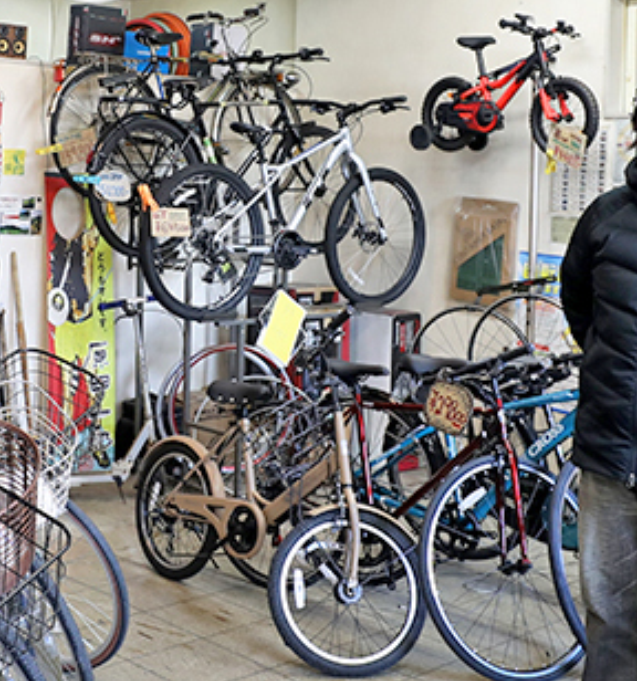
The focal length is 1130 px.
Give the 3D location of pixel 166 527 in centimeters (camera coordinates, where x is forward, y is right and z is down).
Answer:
(439, -58, 70)

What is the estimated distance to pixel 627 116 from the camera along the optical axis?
5.55 meters

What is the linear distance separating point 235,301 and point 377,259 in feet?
3.79

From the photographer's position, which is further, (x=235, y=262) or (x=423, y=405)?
(x=235, y=262)

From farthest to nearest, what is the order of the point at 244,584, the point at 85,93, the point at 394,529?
1. the point at 85,93
2. the point at 244,584
3. the point at 394,529

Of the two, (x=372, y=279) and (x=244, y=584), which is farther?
(x=372, y=279)

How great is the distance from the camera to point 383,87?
21.8 feet

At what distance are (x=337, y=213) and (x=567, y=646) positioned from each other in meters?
2.79

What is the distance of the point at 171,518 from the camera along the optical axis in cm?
434

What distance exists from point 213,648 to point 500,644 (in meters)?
0.94

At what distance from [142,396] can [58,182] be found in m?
1.14

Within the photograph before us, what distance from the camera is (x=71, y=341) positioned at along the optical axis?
563cm

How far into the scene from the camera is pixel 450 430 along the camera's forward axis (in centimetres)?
363

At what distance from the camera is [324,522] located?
3610 mm

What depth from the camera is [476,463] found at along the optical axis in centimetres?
363

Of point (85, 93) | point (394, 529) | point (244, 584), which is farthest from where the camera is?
point (85, 93)

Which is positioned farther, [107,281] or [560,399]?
[107,281]

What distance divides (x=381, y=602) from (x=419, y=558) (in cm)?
75

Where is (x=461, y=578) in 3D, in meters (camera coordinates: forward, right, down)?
(4.51, 0.55, 0.90)

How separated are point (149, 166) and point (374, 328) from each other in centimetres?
166

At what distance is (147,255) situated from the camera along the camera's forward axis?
5.33 m

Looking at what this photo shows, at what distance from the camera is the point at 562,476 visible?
351 cm

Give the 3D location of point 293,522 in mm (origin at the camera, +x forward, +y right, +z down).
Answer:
(4088, -92, 632)
